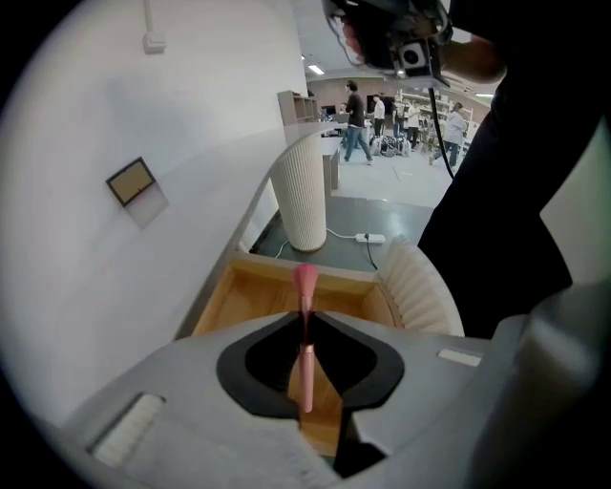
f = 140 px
[request] Find the pink makeup brush. Give the pixel, then the depth in mm.
[reply] (306, 368), 102 mm
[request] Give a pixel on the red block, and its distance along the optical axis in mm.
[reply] I can't see the red block here.
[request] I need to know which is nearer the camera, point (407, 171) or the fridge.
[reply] No fridge in view, so I can't say.
[request] Let me check the distance from point (283, 178) to point (260, 116).
[reply] 548 mm
[request] Which of these is closer to the viewer: point (292, 234) or point (380, 190)?
[reply] Point (292, 234)
